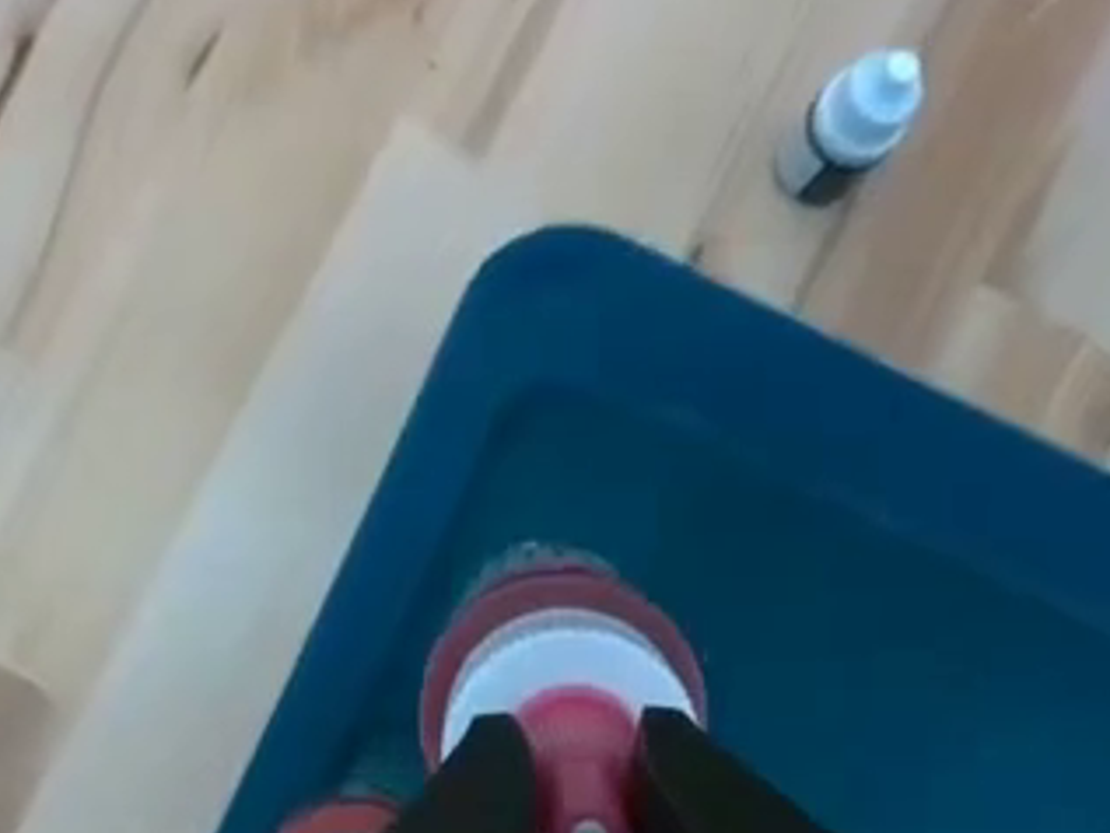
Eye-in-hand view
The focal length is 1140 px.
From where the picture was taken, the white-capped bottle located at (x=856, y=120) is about 0.22 m away.
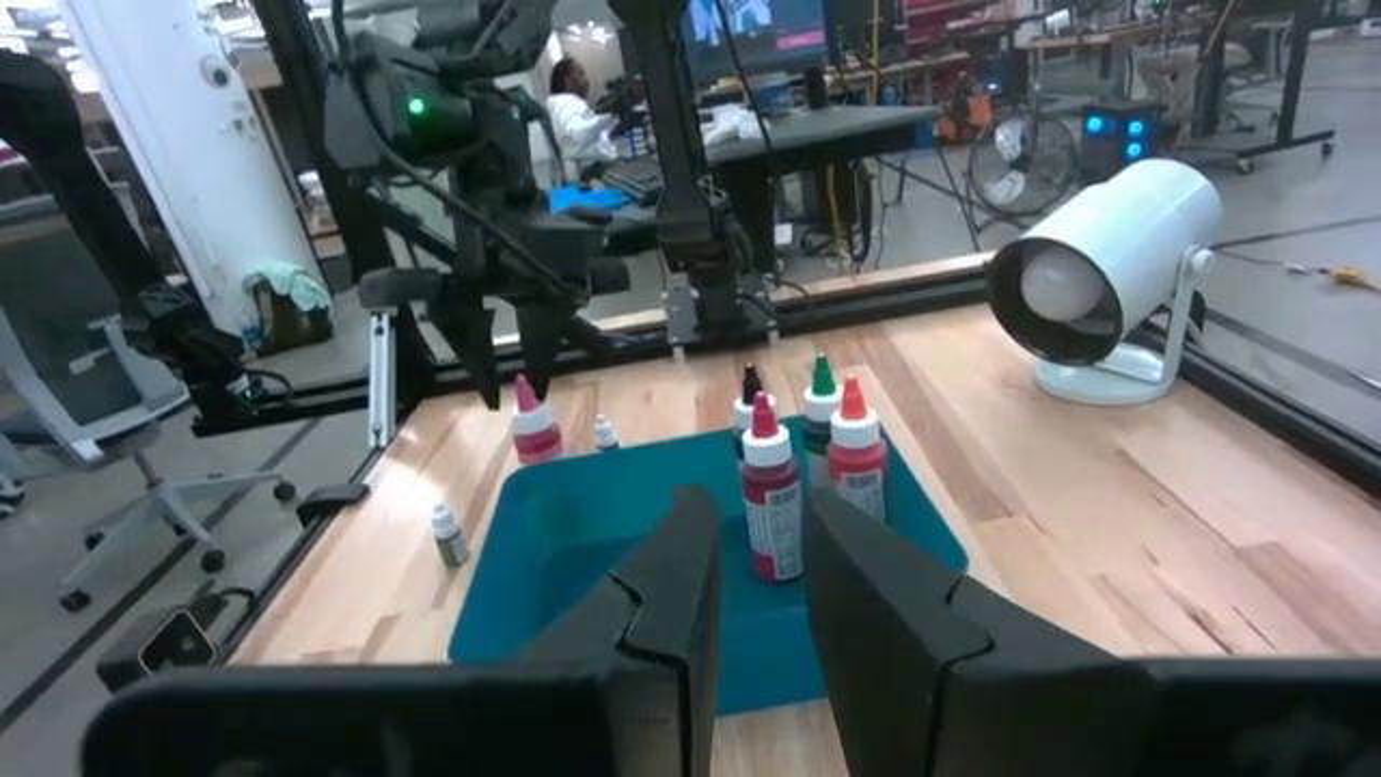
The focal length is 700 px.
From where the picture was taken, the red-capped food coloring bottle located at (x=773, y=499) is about 0.41 m away.
